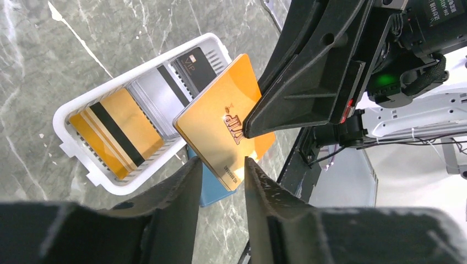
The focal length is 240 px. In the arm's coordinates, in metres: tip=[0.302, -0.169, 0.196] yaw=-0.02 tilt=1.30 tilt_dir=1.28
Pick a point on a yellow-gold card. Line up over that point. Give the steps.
Yellow-gold card: pixel (208, 122)
Where the gripper would land: (223, 161)
Error right in the image: about -0.024 m
Error up in the image: about 0.016 m
Image right, in the arm's axes = (cos(yaw), sin(yaw)) = (cos(-0.02), sin(-0.02)) = (1.000, -0.020)
Image up, in the arm's axes = (-sin(yaw), cos(yaw)) = (0.020, 1.000)
Move = error right * image right + error up * image up = -0.024 * (1.000, -0.020) + 0.016 * (0.020, 1.000) = (-0.024, 0.016) m
New position = tip + move = (0.302, -0.169) + (-0.024, 0.016) = (0.278, -0.153) m
Length of the move = sqrt((-0.024)^2 + 0.016^2) = 0.029 m
Lined up before moving (within 0.02 m)? 0.029 >= 0.02, so no
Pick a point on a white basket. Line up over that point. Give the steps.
White basket: pixel (75, 147)
Where the gripper would land: (223, 161)
Error right in the image: about -0.055 m
Error up in the image: about 0.024 m
Image right, in the arm's axes = (cos(yaw), sin(yaw)) = (cos(-0.02), sin(-0.02)) = (1.000, -0.020)
Image up, in the arm's axes = (-sin(yaw), cos(yaw)) = (0.020, 1.000)
Move = error right * image right + error up * image up = -0.055 * (1.000, -0.020) + 0.024 * (0.020, 1.000) = (-0.055, 0.025) m
New position = tip + move = (0.302, -0.169) + (-0.055, 0.025) = (0.247, -0.144) m
Length of the move = sqrt((-0.055)^2 + 0.025^2) = 0.060 m
Lined up before moving (within 0.02 m)? 0.060 >= 0.02, so no
